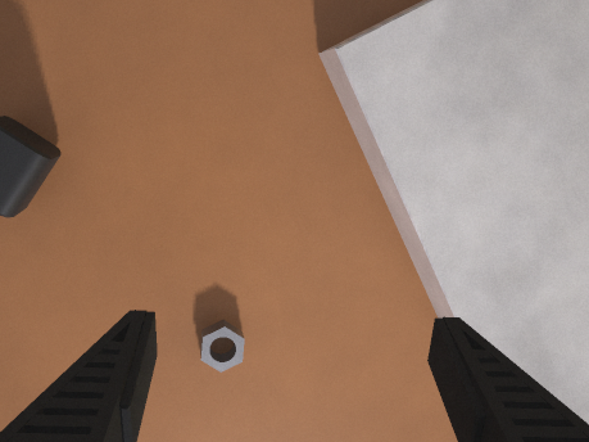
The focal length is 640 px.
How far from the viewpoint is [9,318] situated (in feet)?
0.919

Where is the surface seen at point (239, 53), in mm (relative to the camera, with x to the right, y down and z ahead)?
(-24, -74, 278)

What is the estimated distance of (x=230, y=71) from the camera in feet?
0.913

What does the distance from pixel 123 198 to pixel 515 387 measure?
0.198 metres

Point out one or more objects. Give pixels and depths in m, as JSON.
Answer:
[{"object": "nut", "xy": [226, 357], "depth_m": 0.296}, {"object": "plug", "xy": [1, 171], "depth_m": 0.235}, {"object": "box", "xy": [529, 180], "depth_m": 0.280}]

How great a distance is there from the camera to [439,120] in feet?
0.879

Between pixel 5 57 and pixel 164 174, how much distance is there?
82 mm

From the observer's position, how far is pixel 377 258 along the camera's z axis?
1.008 feet

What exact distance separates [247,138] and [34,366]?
0.143 m

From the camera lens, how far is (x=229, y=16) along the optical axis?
27.4cm

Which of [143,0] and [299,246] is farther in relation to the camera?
[299,246]

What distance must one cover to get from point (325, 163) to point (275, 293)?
65 millimetres

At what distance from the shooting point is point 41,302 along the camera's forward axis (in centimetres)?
28.1

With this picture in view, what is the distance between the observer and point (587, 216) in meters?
0.288

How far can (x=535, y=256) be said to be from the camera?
0.943 ft

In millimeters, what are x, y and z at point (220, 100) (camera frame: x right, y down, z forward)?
(-33, -53, 280)
